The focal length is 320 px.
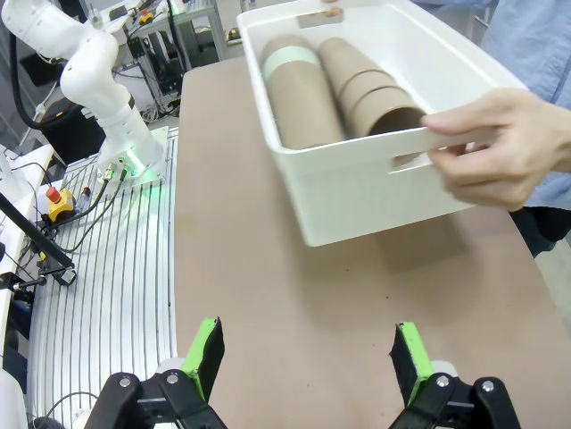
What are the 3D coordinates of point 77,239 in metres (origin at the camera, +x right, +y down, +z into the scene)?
(-0.586, 0.041, 0.762)

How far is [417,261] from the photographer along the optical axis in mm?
466

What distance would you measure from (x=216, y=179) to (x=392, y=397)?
0.49 metres

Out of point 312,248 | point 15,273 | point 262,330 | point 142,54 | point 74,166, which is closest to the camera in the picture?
point 262,330

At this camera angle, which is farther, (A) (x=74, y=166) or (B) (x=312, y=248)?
(A) (x=74, y=166)

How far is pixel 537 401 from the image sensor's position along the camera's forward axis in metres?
0.31

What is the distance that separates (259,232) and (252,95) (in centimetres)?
41.9

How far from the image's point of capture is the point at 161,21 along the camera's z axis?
5.726 ft

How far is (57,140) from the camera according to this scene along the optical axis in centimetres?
191.4

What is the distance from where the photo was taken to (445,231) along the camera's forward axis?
48.9cm

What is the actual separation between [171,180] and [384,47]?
63.0cm

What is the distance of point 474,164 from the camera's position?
19.6 cm

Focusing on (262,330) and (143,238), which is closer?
(262,330)

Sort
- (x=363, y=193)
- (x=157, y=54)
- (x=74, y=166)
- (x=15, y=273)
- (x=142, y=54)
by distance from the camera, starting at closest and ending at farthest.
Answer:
1. (x=363, y=193)
2. (x=15, y=273)
3. (x=74, y=166)
4. (x=142, y=54)
5. (x=157, y=54)

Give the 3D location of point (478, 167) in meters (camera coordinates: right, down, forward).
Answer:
(0.135, -0.040, 0.194)

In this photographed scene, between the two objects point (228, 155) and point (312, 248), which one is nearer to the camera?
point (312, 248)

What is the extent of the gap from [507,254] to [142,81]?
8.725ft

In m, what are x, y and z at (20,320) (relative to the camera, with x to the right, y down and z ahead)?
(-0.717, 0.256, 0.621)

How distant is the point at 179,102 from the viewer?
235.0 centimetres

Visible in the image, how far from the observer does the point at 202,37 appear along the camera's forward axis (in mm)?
2666

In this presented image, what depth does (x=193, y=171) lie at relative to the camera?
2.098 ft

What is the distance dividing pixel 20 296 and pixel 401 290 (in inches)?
34.45

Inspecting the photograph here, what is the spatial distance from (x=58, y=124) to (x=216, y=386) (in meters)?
2.30
